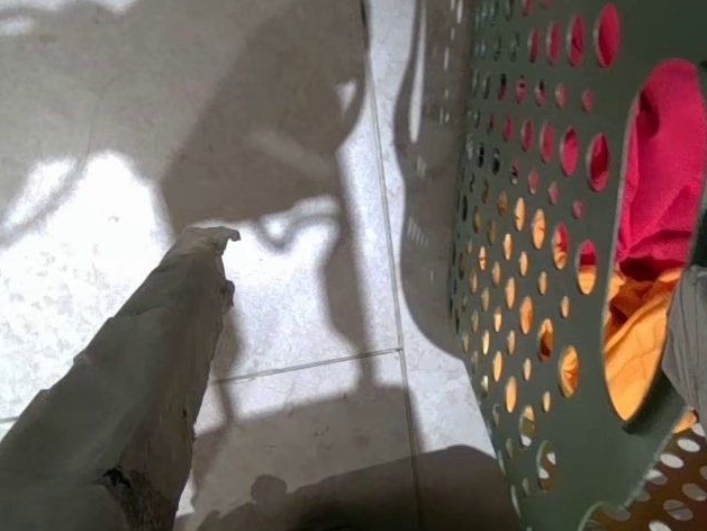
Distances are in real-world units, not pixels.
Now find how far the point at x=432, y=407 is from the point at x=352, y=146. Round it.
23 centimeters
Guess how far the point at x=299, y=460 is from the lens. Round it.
60 centimeters
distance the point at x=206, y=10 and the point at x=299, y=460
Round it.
35 centimeters
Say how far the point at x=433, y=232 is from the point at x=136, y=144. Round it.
23 centimeters
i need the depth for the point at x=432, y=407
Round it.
62 centimeters
